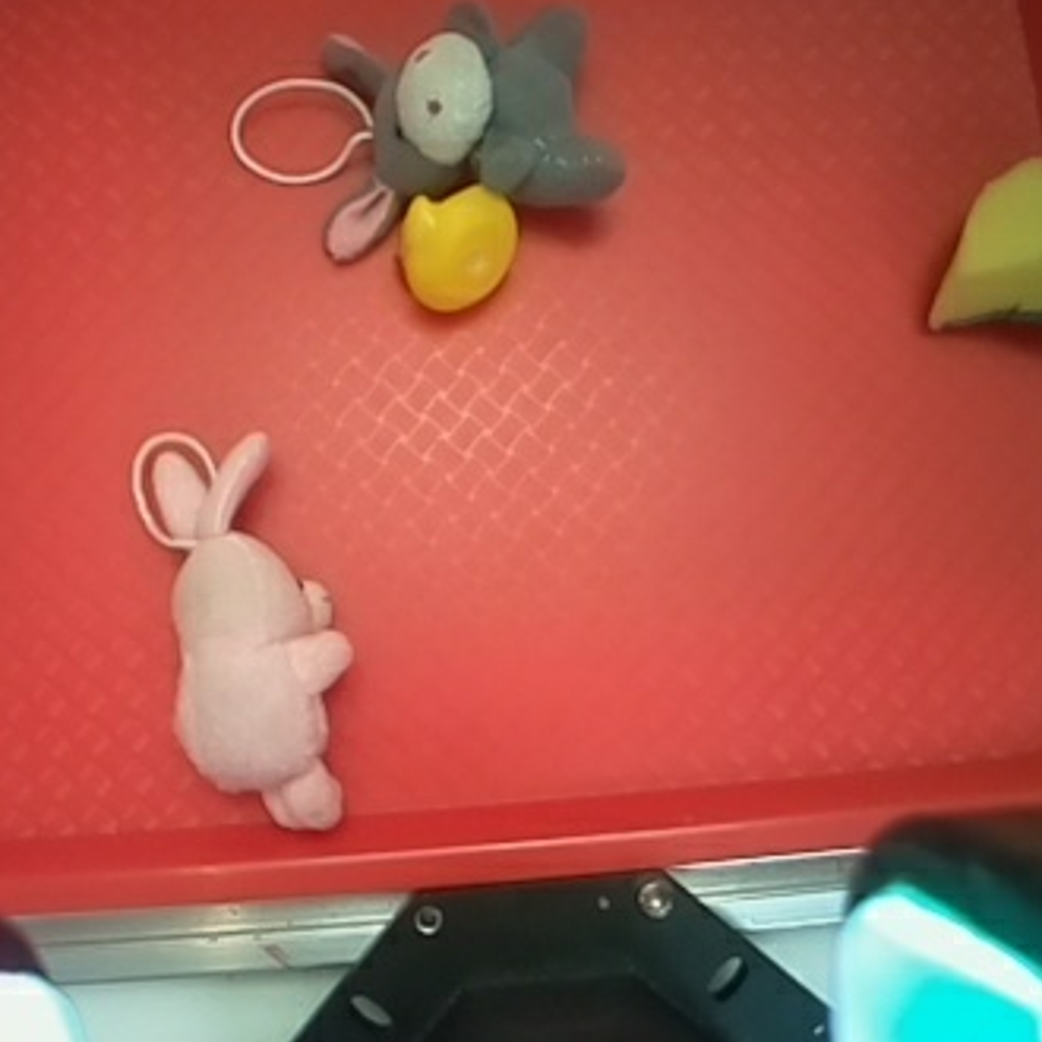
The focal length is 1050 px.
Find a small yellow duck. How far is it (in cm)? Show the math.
Location: (453, 247)
Edge pixels: (399, 266), (518, 236)
Size in the image = √((518 - 399)² + (266 - 236)²) = 123 px
True size ≈ 3.4 cm
Distance = focal length × true size / size in the image = 1050 × 3.4 / 123 = 29.0 cm
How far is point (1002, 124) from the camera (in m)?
0.299
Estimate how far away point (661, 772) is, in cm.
28.7
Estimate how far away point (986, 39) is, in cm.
30.0
